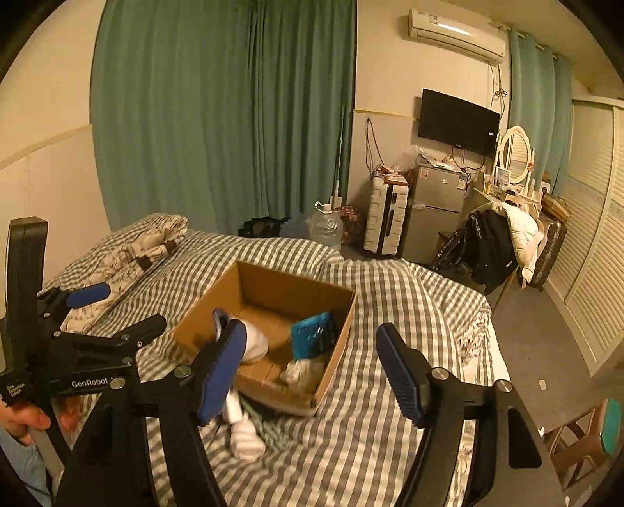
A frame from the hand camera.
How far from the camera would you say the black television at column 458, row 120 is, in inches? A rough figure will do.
Around 56 inches
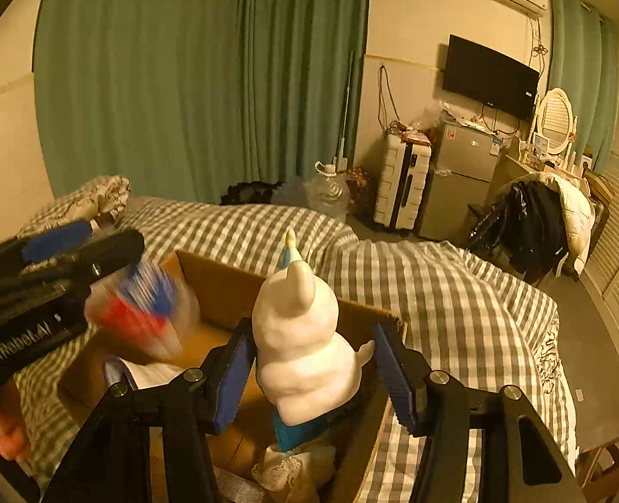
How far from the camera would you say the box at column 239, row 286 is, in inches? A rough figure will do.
Around 8 inches
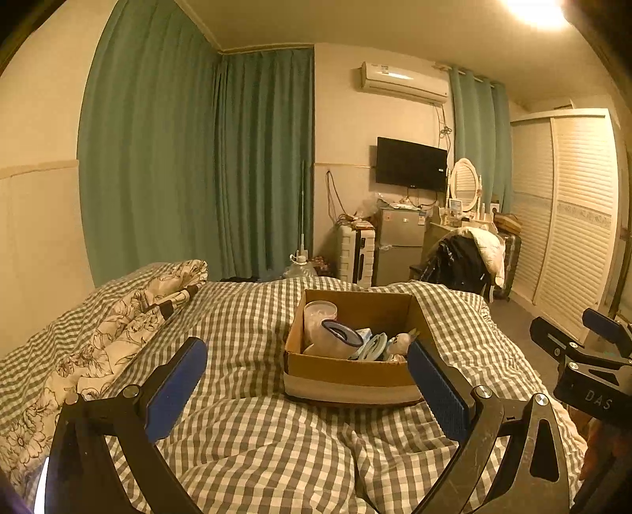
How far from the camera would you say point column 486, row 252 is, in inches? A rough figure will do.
Around 40 inches
